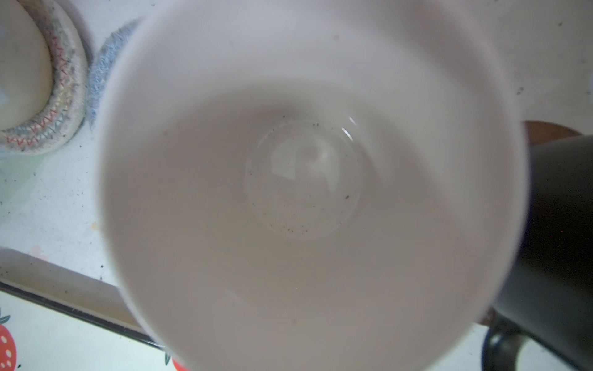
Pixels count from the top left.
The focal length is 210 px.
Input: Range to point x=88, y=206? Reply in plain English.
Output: Approximately 6.1 inches.
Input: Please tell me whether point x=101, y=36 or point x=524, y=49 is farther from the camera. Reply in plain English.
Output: Probably point x=101, y=36.
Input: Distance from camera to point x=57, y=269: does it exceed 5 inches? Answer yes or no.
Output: yes
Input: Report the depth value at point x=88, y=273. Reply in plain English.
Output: About 6.4 inches from the camera.
